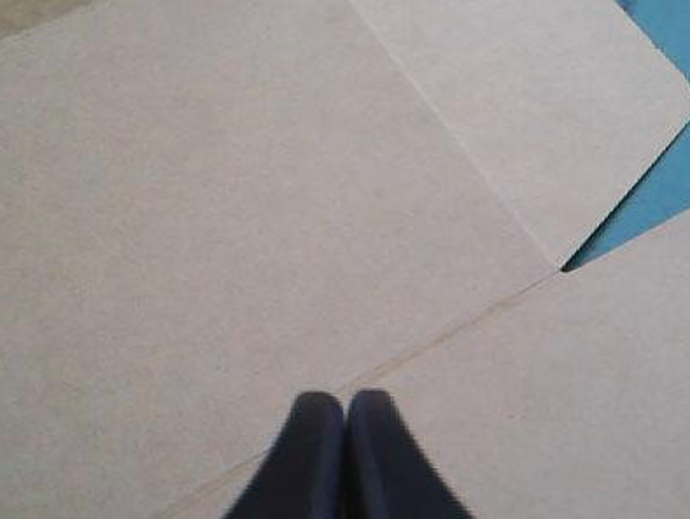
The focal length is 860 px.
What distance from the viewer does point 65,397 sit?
10.93 inches

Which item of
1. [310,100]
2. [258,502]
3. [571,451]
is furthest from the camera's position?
[310,100]

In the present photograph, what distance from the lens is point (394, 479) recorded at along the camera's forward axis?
3.69 inches

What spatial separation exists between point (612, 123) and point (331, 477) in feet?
0.874

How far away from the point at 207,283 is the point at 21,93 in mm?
106

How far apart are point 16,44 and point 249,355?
0.162 metres

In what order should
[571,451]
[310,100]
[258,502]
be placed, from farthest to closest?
[310,100] → [571,451] → [258,502]

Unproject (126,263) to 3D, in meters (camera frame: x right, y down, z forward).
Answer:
(-0.075, 0.001, 0.297)

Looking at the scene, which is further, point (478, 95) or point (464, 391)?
point (478, 95)

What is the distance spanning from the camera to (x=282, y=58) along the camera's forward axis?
32.5 centimetres

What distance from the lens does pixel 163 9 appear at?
13.55 inches

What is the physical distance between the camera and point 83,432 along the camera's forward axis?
272 mm

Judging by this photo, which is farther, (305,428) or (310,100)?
(310,100)

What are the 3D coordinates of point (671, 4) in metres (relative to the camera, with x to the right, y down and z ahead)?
(0.135, -0.106, 0.360)

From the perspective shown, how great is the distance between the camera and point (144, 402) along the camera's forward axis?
276 mm

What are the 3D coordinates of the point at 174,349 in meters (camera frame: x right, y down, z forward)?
(-0.056, 0.030, 0.285)

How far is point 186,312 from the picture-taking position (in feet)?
0.955

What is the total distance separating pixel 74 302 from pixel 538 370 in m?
0.152

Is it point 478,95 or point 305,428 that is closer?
point 305,428

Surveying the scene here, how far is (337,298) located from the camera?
29.2cm

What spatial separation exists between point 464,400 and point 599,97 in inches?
5.43

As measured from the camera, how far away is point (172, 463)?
0.872ft

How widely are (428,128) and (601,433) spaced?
0.119 meters
